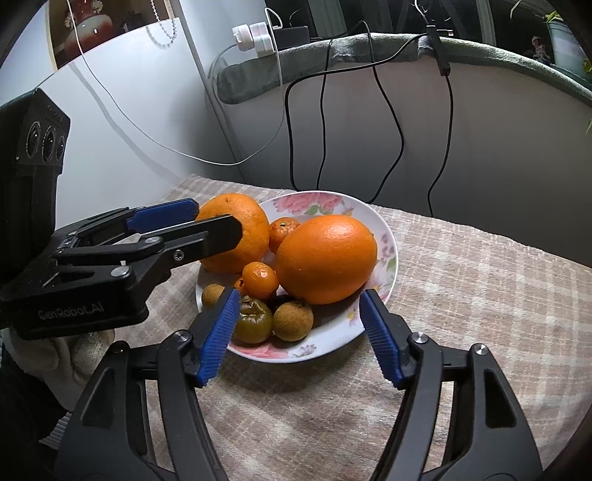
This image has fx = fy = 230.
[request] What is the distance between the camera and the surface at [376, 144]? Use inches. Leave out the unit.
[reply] 13
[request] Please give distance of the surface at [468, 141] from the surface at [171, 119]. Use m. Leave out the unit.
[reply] 0.56
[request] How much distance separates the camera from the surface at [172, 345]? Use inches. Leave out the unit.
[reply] 3
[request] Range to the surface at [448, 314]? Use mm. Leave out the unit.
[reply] 147
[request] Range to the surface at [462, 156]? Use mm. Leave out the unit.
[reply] 255
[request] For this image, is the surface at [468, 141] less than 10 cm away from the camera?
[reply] Nope
